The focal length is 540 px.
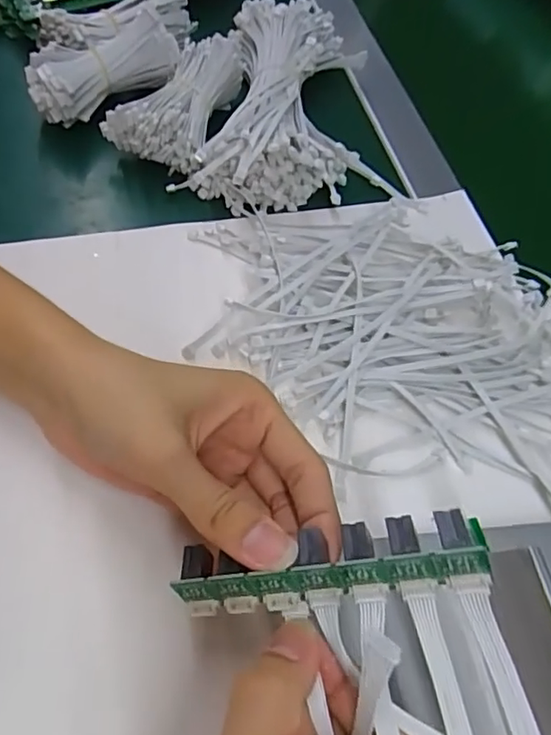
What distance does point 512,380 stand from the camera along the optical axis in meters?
0.333

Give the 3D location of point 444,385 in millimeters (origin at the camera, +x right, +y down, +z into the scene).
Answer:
(87, 7, 323)

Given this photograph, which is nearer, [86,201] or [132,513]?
[132,513]

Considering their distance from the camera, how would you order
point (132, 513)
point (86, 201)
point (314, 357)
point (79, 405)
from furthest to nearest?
point (86, 201), point (314, 357), point (132, 513), point (79, 405)

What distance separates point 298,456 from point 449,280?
0.541ft

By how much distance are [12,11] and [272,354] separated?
14.36 inches

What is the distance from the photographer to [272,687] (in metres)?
0.181

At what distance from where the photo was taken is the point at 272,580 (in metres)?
0.211

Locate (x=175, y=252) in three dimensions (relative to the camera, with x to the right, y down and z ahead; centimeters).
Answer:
(-6.9, -7.8, 34.1)

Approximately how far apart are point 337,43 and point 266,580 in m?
0.398

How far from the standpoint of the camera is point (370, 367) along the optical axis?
31.6 cm

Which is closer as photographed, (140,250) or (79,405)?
(79,405)

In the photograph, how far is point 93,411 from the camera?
0.205m

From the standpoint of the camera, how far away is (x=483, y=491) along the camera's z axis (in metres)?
0.308

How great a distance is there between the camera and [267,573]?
208 millimetres

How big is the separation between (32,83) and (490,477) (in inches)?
14.68

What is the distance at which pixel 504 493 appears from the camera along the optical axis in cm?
31.0

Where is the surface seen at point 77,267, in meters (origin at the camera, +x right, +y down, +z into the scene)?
(-0.133, -0.067, 0.331)

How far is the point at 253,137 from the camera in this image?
1.071 feet

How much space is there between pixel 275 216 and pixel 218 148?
63mm

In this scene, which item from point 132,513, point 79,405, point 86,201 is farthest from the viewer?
point 86,201

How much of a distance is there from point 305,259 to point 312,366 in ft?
0.234
